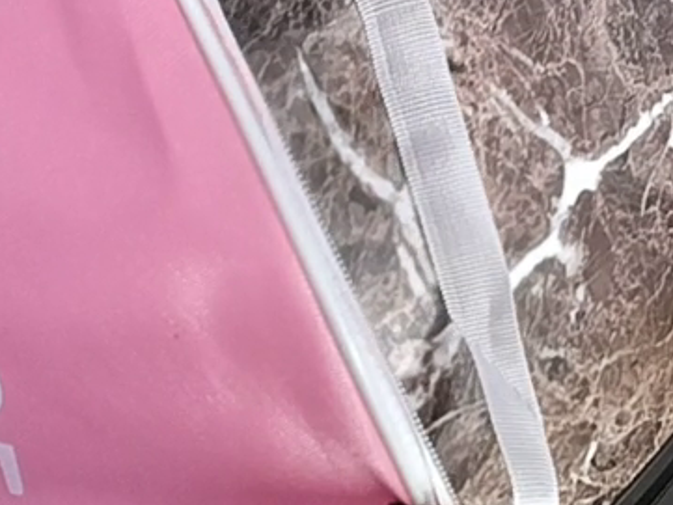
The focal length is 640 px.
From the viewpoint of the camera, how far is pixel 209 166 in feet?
0.469

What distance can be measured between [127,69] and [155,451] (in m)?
0.083

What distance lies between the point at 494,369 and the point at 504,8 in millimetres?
110

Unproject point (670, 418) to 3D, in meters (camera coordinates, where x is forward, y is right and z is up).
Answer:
(0.218, 0.126, -0.067)

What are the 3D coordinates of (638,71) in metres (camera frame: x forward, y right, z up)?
(0.210, 0.110, 0.066)

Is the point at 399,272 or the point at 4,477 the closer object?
the point at 4,477

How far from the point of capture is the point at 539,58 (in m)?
0.188

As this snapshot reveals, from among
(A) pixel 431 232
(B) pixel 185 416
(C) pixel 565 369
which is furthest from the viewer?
(C) pixel 565 369

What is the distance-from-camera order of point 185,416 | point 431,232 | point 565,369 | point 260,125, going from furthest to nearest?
point 565,369, point 431,232, point 260,125, point 185,416

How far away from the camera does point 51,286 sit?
5.15 inches

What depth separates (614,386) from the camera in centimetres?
20.3

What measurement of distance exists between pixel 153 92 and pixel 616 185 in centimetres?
15.2

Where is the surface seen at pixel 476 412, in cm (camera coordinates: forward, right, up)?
(17.7, 3.9, -4.7)

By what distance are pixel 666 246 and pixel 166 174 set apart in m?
0.178

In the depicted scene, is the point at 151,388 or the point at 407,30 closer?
the point at 151,388

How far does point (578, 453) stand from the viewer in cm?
19.6

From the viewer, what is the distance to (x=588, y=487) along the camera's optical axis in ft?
0.650

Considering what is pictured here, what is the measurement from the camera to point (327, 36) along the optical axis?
0.158m

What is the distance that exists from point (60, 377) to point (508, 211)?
5.05 inches

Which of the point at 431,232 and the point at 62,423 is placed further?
the point at 431,232

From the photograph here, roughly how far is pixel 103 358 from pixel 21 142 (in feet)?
0.165

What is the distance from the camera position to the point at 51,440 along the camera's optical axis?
12.8 cm

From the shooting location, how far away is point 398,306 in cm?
16.7
